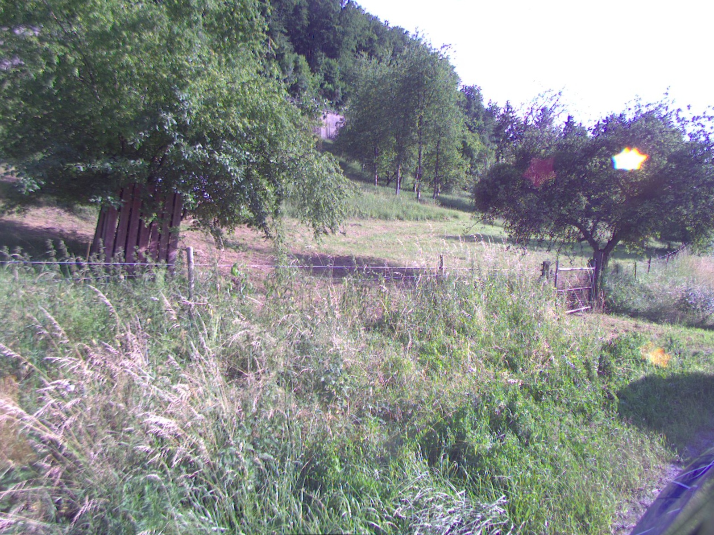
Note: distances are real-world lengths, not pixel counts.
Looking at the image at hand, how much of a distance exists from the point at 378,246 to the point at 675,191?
40.5ft

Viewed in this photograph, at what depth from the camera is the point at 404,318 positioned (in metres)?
6.12

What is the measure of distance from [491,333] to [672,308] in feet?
28.3

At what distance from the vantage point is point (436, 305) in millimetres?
6357

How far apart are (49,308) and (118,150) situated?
585 centimetres

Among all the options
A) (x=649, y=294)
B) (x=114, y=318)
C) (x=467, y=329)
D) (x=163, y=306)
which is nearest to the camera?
(x=114, y=318)

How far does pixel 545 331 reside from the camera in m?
7.18

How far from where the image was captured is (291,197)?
796 centimetres

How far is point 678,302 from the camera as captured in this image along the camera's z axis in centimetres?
1270

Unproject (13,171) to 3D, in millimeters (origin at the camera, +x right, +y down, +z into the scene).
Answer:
(-4878, -1316, 5998)

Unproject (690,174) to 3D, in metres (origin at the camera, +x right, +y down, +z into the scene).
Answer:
(10.85, -2.93, 15.11)

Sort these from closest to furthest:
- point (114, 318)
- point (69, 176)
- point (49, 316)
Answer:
point (49, 316)
point (114, 318)
point (69, 176)

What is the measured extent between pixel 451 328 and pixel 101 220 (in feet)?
21.0

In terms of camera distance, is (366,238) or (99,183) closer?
(99,183)

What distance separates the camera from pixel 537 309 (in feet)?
25.4

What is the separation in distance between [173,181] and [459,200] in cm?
4972

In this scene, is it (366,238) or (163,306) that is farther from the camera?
(366,238)

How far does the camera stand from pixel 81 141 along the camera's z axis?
678 centimetres

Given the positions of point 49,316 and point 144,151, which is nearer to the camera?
point 49,316

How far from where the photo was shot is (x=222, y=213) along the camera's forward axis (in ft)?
33.1

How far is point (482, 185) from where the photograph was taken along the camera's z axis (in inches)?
685

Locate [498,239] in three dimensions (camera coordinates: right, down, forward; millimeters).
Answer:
(9547, -1819, 30632)

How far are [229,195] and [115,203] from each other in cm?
205
